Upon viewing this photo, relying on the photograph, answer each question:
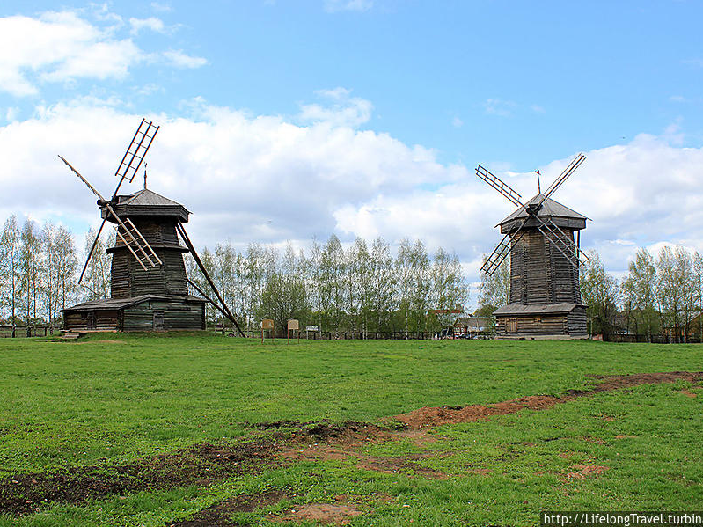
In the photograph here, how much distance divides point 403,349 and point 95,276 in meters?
46.1

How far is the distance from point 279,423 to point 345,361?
14313 millimetres

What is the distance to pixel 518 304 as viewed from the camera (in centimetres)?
5575

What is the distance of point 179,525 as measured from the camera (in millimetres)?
6955

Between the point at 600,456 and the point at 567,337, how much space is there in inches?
1706

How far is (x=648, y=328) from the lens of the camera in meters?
74.8

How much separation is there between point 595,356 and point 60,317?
56682 mm

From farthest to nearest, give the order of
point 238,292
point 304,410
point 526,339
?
point 238,292, point 526,339, point 304,410

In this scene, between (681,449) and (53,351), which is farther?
(53,351)

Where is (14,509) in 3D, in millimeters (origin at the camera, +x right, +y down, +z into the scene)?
(-4494, 3287, 7291)

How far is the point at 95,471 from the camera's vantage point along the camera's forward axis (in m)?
8.95

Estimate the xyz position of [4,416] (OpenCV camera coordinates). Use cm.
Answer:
(-782, 346, 1233)

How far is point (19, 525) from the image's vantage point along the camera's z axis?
6.76m

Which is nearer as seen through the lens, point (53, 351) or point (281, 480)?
point (281, 480)

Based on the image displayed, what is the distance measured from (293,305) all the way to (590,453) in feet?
206

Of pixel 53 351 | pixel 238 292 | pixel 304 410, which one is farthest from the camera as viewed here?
pixel 238 292

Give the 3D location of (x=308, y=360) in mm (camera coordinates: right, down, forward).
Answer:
(-2107, 4718, 27028)

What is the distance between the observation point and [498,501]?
25.8 feet

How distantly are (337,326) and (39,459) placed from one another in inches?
2540

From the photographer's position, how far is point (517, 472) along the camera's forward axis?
9.38 metres

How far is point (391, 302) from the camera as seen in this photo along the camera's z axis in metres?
73.2

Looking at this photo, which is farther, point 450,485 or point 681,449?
point 681,449

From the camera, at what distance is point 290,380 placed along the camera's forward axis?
66.0 feet
